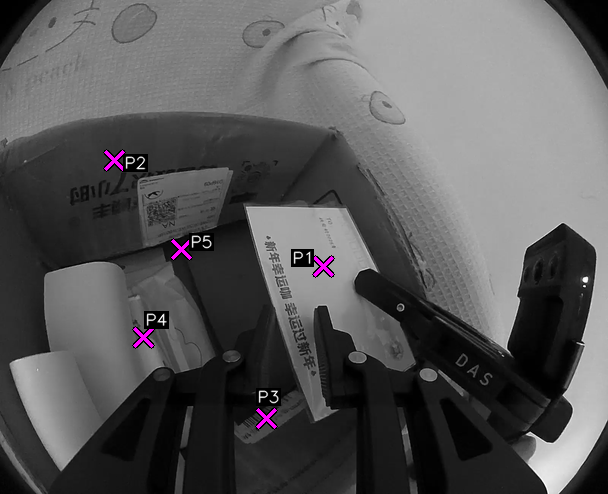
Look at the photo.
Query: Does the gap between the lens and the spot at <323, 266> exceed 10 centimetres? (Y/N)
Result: Y
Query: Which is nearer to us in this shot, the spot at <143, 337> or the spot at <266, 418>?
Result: the spot at <143, 337>
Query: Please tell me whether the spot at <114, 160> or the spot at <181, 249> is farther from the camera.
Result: the spot at <181, 249>
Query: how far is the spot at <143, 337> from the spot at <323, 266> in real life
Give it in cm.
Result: about 13.4 centimetres
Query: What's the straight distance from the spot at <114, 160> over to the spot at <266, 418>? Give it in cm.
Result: about 23.4 centimetres
